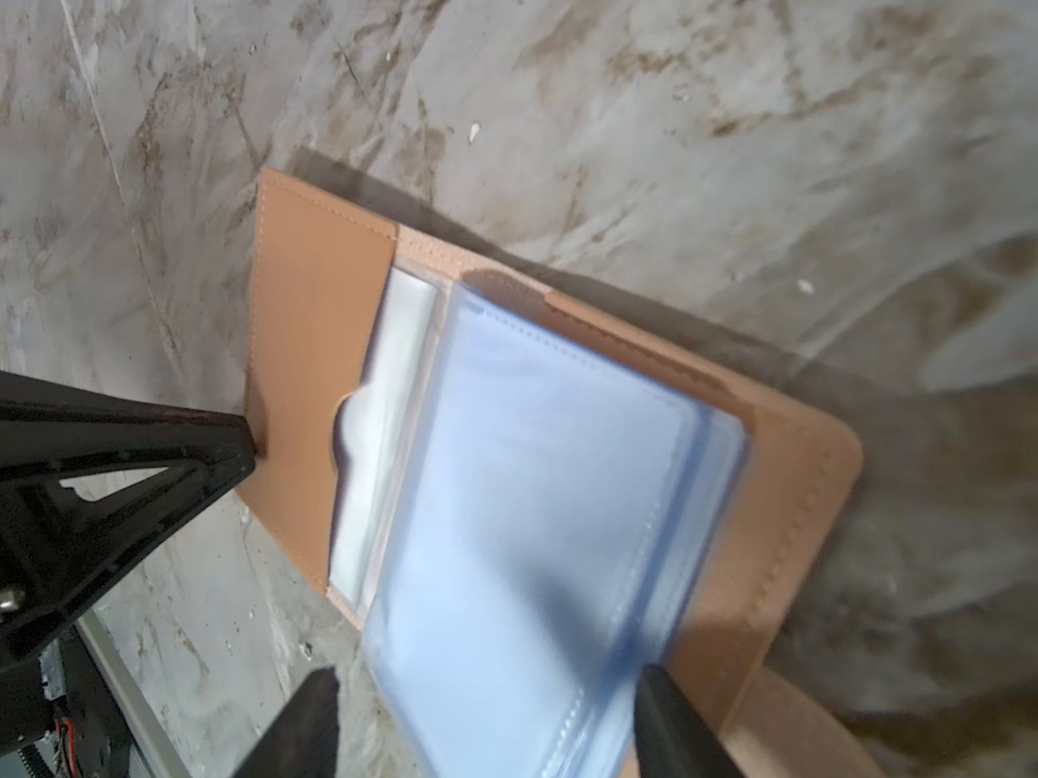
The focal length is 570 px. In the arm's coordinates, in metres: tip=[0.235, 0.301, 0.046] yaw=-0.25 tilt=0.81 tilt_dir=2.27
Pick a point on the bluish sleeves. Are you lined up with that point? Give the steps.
Bluish sleeves: pixel (528, 503)
Going straight down, the gripper lands at: (553, 655)
Error right in the picture ≈ -0.006 m
Error up in the picture ≈ 0.026 m
Picture right, in the arm's axes = (cos(yaw), sin(yaw)) = (cos(-0.25), sin(-0.25)) = (0.969, -0.247)
Picture up, in the arm's axes = (-sin(yaw), cos(yaw)) = (0.247, 0.969)
Move = error right * picture right + error up * picture up = -0.006 * (0.969, -0.247) + 0.026 * (0.247, 0.969) = (0.001, 0.027) m
New position = tip + move = (0.235, 0.301) + (0.001, 0.027) = (0.236, 0.328) m
Length of the move = sqrt(0.001^2 + 0.027^2) = 0.027 m
Lined up (within 0.02 m)? 0.027 >= 0.02, so no
